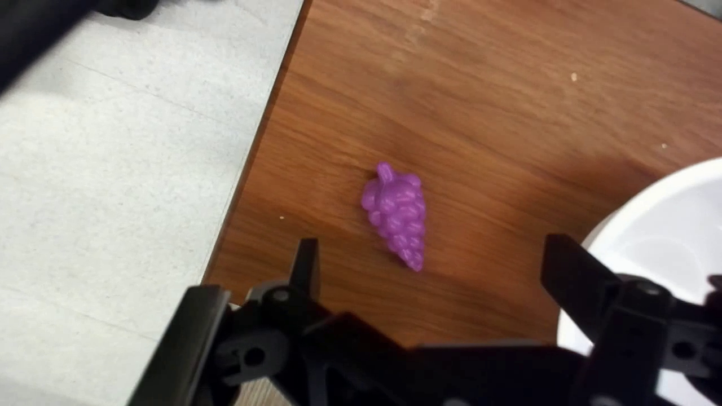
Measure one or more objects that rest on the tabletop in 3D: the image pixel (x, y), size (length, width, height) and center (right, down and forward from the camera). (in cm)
1. purple toy grape bunch: [394, 203]; [7.8, 3.8, 3.9]; [2.5, 0.9, 28.5] cm

